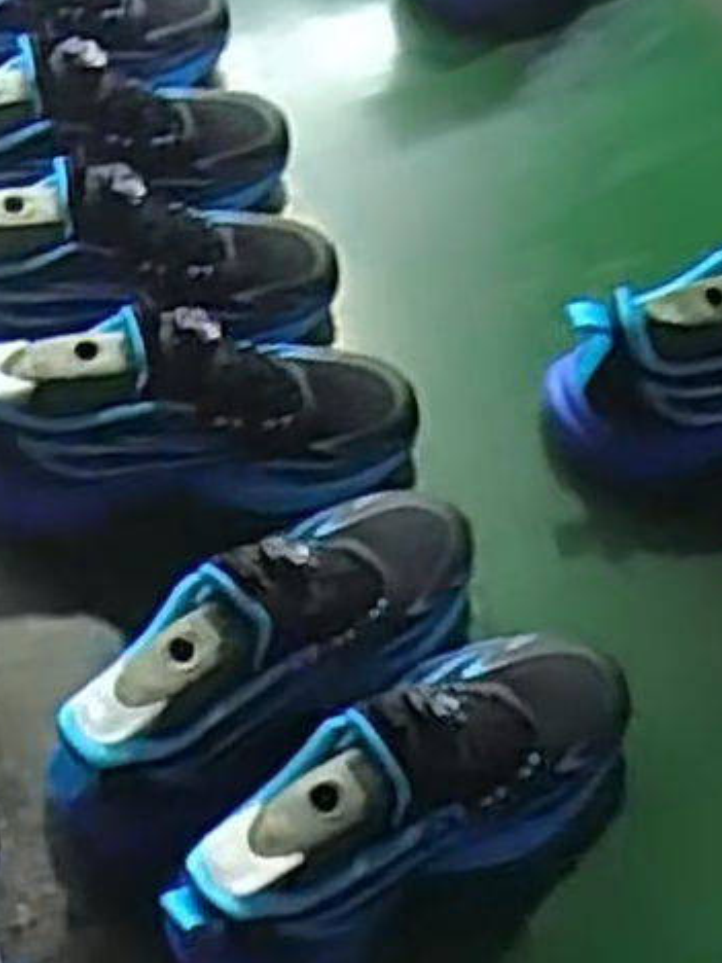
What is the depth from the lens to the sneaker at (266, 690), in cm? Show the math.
Edge pixels: (50, 834), (460, 509)
Real span across the view ~ 24.7 cm
Span in pixels = sqrt((460 - 50)**2 + (834 - 509)**2) = 523 px
Focal length ~ 1520 px
Distance from the camera = focal length * real span / span in pixels = 1520 * 24.7 / 523 = 71.8 cm
